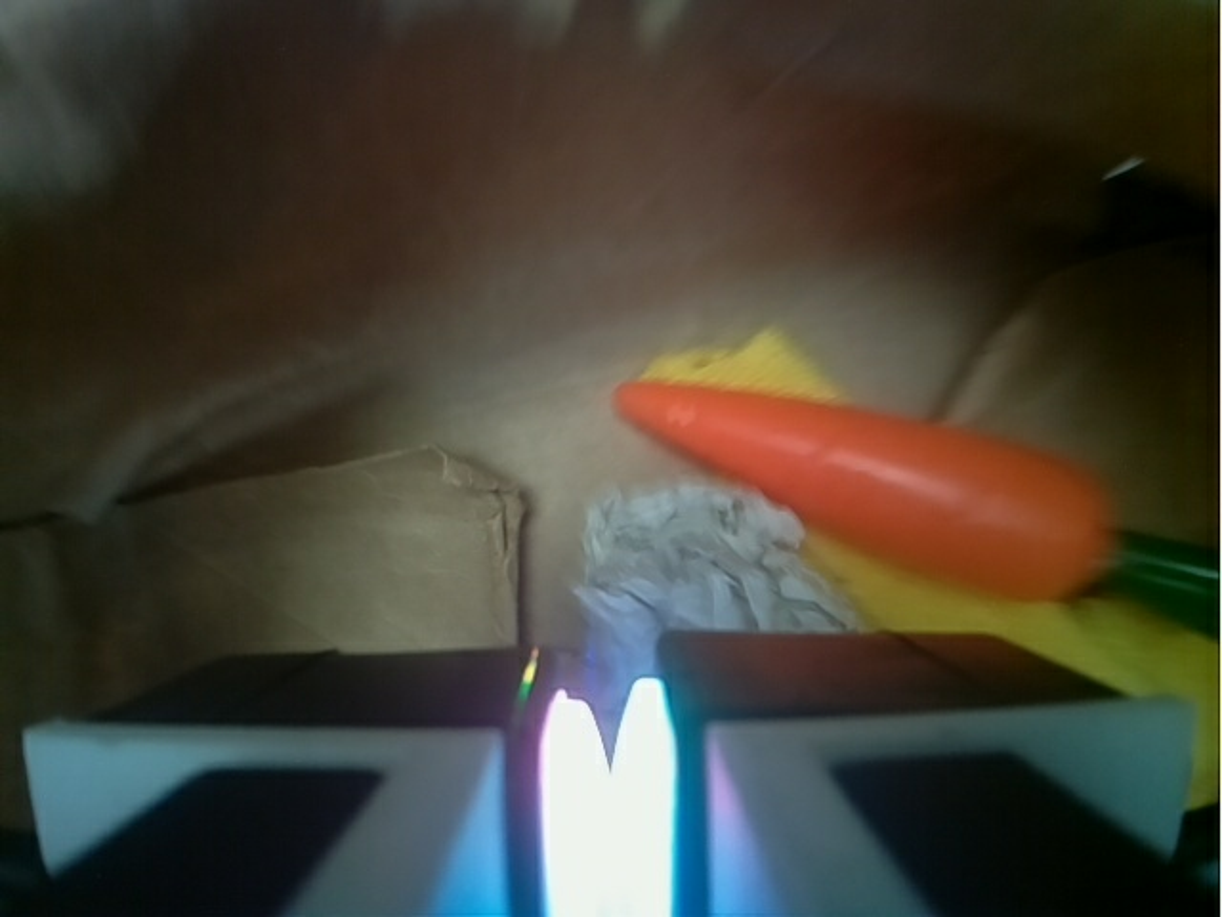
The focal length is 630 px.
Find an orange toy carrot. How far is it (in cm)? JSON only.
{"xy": [999, 516], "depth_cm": 10.9}
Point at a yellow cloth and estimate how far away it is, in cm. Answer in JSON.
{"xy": [1104, 639], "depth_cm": 11.8}
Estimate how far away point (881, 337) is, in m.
0.14
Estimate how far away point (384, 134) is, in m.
0.09
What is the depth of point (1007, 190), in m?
0.13
